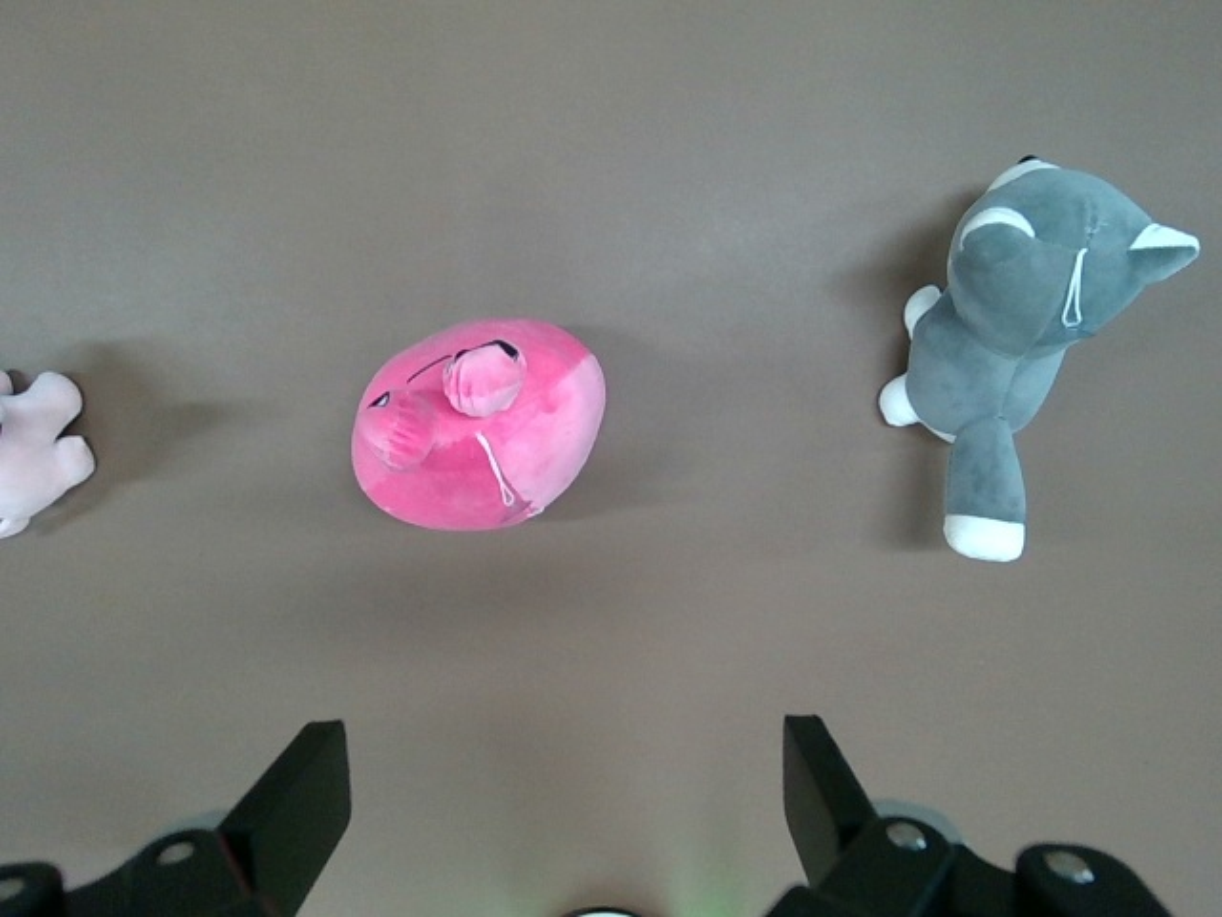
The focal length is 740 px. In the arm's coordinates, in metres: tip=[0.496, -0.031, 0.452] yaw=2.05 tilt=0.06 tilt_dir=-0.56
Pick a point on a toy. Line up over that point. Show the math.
Toy: pixel (478, 425)
Where the gripper would land: (623, 453)
Error right in the picture: about -0.086 m
Error up in the picture: about 0.040 m
Picture right, in the arm's axes = (cos(yaw), sin(yaw)) = (cos(2.05), sin(2.05)) = (-0.461, 0.887)
Picture up, in the arm's axes = (-sin(yaw), cos(yaw)) = (-0.887, -0.461)
Move = error right * picture right + error up * picture up = -0.086 * (-0.461, 0.887) + 0.040 * (-0.887, -0.461) = (0.004, -0.095) m
Target = tip + move = (0.496, -0.031) + (0.004, -0.095) = (0.500, -0.126) m
Length of the move = sqrt(0.004^2 + (-0.095)^2) = 0.095 m
Lined up before the move (within 0.02 m)? 0.095 >= 0.02, so no
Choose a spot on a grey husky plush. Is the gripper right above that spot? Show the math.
Grey husky plush: pixel (1054, 253)
Where the gripper would land: (623, 453)
Error right in the picture: about 0.264 m
Error up in the picture: about 0.139 m
Picture right, in the arm's axes = (cos(yaw), sin(yaw)) = (cos(2.05), sin(2.05)) = (-0.461, 0.887)
Picture up, in the arm's axes = (-sin(yaw), cos(yaw)) = (-0.887, -0.461)
Move = error right * picture right + error up * picture up = 0.264 * (-0.461, 0.887) + 0.139 * (-0.887, -0.461) = (-0.245, 0.170) m
Target = tip + move = (0.496, -0.031) + (-0.245, 0.170) = (0.251, 0.139) m
Length of the move = sqrt((-0.245)^2 + 0.170^2) = 0.298 m
Lined up (within 0.02 m)? 0.298 >= 0.02, so no
